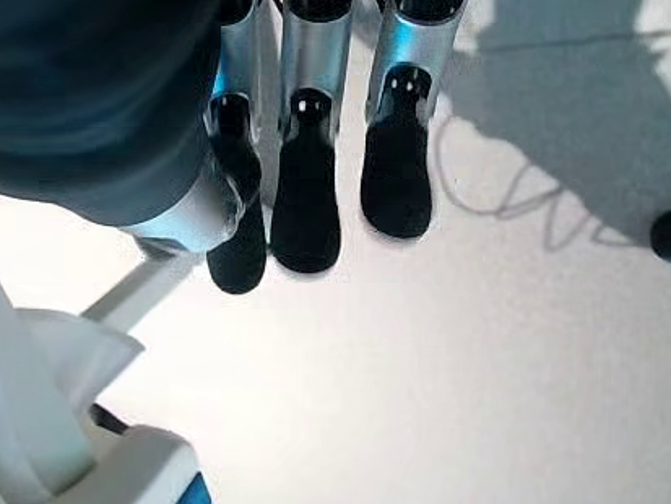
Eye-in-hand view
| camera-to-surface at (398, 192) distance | 4.7 inches |
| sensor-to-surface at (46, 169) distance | 2.4 inches |
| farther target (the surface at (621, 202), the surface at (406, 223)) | The surface at (621, 202) |
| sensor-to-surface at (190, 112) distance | 2.8 inches |
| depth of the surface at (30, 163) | 2.4 inches |
